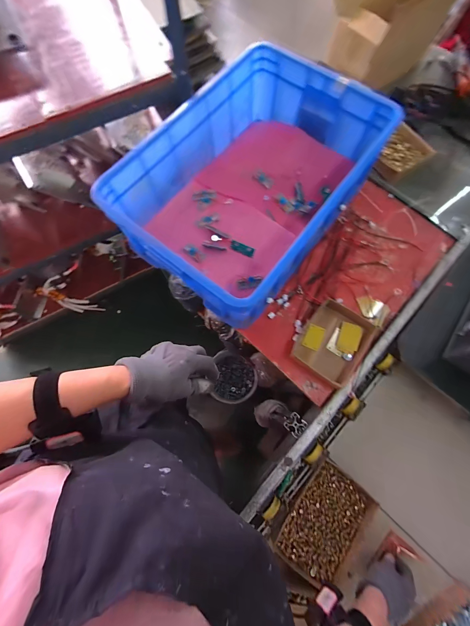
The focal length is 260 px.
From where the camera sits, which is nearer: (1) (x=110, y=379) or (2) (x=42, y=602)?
(2) (x=42, y=602)

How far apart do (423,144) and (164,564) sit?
3.434ft

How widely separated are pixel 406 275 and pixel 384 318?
14.8 centimetres

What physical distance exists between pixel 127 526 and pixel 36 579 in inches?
1.79

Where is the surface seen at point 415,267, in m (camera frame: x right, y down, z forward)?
(0.491, -0.125, 0.719)

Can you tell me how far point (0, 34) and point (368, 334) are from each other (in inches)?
45.63

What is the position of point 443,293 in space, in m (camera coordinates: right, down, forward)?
(0.547, -0.052, 0.694)

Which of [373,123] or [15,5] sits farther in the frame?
[15,5]

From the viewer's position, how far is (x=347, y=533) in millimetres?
586

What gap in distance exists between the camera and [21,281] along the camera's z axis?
1.134 m

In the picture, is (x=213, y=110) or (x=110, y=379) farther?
(x=213, y=110)

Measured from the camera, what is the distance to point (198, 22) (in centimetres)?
161.9

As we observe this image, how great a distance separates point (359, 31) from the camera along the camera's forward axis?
74.7cm

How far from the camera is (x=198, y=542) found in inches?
6.42

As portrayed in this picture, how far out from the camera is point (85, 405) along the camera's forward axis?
291mm

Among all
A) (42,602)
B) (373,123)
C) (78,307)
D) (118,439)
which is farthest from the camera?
(78,307)

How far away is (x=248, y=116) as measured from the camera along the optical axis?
0.824 meters

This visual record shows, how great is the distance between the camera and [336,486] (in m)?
0.620

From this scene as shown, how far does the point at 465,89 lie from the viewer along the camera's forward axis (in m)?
0.846

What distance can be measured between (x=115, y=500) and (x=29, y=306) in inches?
57.47

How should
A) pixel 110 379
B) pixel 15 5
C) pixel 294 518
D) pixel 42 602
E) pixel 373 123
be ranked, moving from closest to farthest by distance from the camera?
1. pixel 42 602
2. pixel 110 379
3. pixel 294 518
4. pixel 373 123
5. pixel 15 5

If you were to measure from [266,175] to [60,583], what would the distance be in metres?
0.850

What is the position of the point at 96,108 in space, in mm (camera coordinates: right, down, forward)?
(-345, -513, 661)
